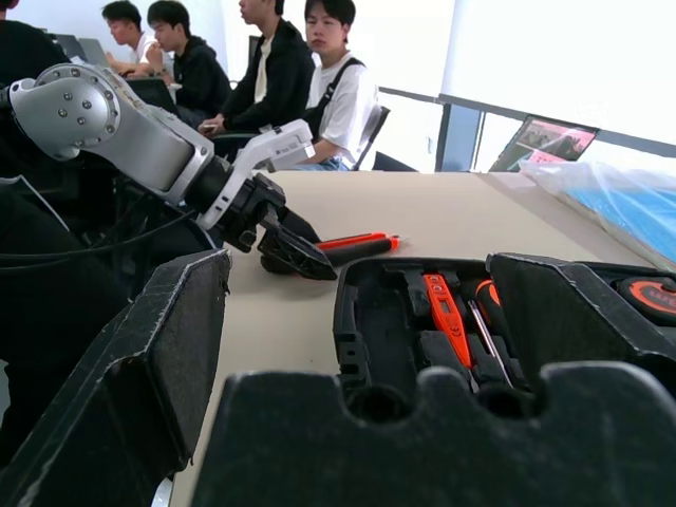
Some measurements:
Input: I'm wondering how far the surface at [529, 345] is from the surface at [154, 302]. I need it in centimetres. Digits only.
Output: 7.2
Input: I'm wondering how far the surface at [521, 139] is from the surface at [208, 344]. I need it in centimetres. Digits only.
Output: 121.4
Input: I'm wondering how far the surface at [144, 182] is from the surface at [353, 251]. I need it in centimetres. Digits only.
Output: 18.4
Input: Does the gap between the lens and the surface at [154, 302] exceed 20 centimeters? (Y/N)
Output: N
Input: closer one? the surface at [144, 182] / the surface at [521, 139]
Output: surface at [144, 182]
